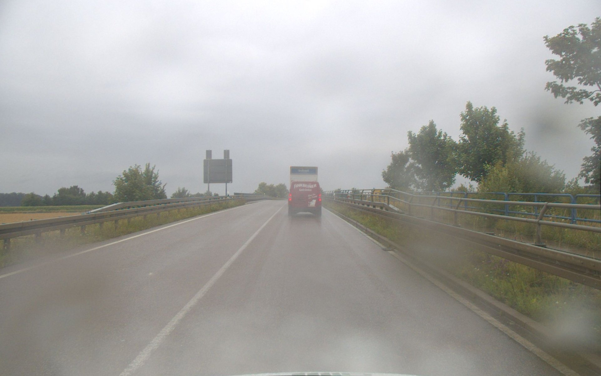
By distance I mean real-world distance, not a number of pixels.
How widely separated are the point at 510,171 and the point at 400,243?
397 inches

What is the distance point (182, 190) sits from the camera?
5938 centimetres

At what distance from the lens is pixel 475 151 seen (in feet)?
86.8

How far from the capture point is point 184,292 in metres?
7.30

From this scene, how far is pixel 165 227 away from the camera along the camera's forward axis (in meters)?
18.9

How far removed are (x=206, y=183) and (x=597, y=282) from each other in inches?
1944

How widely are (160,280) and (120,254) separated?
11.6 feet

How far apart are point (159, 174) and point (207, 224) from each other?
3299 centimetres

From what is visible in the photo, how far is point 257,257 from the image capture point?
11.0 metres

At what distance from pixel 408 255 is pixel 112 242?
25.7ft

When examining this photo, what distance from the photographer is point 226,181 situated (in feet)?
174

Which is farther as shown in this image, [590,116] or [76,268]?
[590,116]

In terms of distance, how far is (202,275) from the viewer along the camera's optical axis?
870 cm

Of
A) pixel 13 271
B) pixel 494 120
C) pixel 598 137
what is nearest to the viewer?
pixel 13 271

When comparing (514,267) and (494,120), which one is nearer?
(514,267)

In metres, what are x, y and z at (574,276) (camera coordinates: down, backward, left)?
(1.03, -5.97, -3.18)

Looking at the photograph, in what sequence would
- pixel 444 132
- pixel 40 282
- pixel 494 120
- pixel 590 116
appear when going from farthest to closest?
1. pixel 444 132
2. pixel 494 120
3. pixel 590 116
4. pixel 40 282

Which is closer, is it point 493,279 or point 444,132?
point 493,279

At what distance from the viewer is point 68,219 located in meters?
13.1

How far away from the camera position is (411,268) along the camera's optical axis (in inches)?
378

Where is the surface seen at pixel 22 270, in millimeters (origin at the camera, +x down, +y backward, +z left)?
(1463, -9055, 5066)

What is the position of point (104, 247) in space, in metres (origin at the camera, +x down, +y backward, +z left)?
(1.48, -12.62, 5.02)

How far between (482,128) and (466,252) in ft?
60.0
